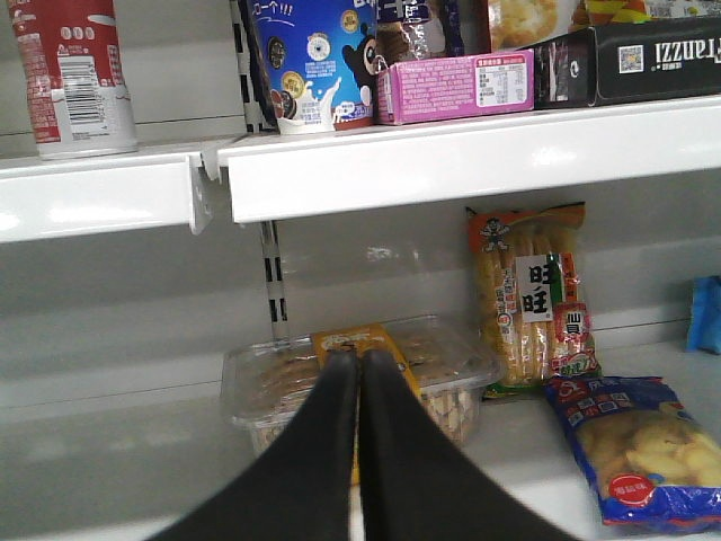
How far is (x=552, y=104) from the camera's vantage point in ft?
1.057

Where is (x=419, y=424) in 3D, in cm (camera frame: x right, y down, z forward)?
(0.9, 2.7, 8.7)

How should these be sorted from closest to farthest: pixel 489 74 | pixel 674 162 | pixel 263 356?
pixel 674 162 → pixel 489 74 → pixel 263 356

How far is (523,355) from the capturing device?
1.923 ft

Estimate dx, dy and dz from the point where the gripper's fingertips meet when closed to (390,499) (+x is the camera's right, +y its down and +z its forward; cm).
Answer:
(0.3, -0.1, -5.4)

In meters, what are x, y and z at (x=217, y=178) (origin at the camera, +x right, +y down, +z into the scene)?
(-0.063, -0.033, 0.246)

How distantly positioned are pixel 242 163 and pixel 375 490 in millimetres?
175

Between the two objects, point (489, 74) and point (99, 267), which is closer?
point (489, 74)

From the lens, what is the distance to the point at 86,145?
0.295 m

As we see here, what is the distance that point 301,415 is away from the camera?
0.089 metres

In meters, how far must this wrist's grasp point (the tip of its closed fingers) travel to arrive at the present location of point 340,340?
0.425

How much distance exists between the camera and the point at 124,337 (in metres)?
0.631

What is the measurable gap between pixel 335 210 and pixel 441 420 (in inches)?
11.47

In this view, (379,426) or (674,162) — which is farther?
(674,162)

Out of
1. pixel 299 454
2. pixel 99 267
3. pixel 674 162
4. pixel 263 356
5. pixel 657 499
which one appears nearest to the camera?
pixel 299 454

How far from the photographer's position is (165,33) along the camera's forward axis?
0.566 meters

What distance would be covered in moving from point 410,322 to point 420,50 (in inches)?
10.63

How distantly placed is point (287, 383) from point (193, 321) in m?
0.205

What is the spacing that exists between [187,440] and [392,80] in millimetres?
430

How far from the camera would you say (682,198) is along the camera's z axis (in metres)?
0.664

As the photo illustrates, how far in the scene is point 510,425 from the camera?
1.787 feet

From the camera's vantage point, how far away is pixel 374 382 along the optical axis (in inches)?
3.94

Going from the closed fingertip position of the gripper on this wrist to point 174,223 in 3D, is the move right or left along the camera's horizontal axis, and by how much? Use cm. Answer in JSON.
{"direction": "left", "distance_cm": 8.5}

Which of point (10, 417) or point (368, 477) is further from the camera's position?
point (10, 417)

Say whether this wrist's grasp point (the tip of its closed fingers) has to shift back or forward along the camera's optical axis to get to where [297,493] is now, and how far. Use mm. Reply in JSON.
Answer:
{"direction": "back", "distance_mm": 53}

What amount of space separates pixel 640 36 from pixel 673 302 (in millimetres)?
512

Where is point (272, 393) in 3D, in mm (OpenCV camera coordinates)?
(-74, 117, 465)
